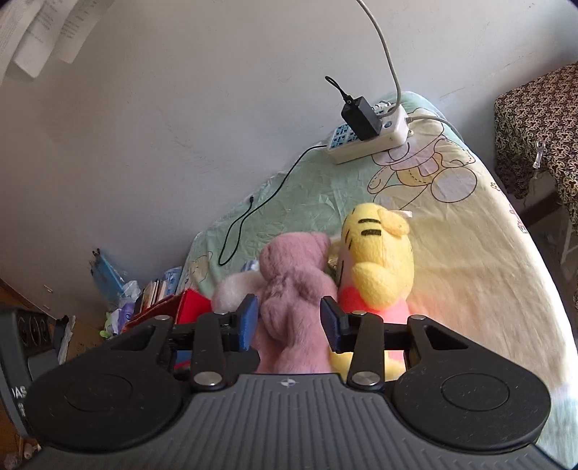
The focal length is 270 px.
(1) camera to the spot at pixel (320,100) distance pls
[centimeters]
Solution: 57.2 cm
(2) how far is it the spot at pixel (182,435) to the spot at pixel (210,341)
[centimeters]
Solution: 3.7 cm
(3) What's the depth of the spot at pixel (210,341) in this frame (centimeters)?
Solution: 7.4 cm
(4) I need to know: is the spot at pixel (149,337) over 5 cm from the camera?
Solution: yes
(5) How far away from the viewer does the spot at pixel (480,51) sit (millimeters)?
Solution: 419 mm
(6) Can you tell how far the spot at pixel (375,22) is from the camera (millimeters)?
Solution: 423 mm
